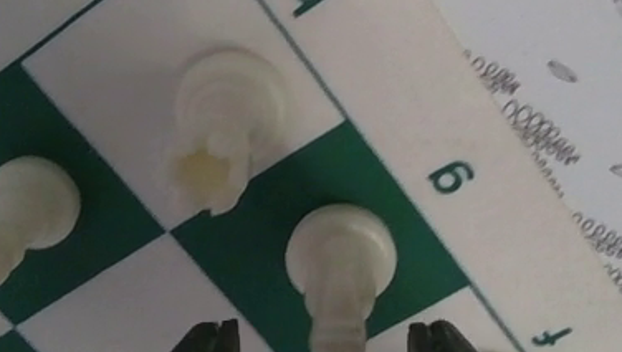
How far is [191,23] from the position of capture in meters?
0.108

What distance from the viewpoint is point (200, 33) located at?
0.356ft

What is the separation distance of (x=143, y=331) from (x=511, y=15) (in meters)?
0.085

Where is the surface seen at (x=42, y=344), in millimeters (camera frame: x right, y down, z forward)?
(-50, 31, 136)

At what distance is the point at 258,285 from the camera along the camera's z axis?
12.8cm

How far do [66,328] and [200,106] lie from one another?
2.12 inches

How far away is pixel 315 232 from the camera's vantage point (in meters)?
0.119

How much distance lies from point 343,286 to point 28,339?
0.207ft

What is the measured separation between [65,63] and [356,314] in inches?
2.35

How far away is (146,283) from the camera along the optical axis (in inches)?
5.08

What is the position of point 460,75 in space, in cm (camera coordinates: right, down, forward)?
(2.3, -1.6, 10.9)

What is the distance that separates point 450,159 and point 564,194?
2.0 cm

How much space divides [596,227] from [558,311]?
0.055 ft

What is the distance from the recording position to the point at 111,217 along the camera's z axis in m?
0.123

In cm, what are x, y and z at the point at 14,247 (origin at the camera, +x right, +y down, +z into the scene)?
(-4.4, 1.0, 10.8)

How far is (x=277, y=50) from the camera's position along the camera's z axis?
0.109m

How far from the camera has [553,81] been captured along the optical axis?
110 mm

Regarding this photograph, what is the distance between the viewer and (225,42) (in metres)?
0.109
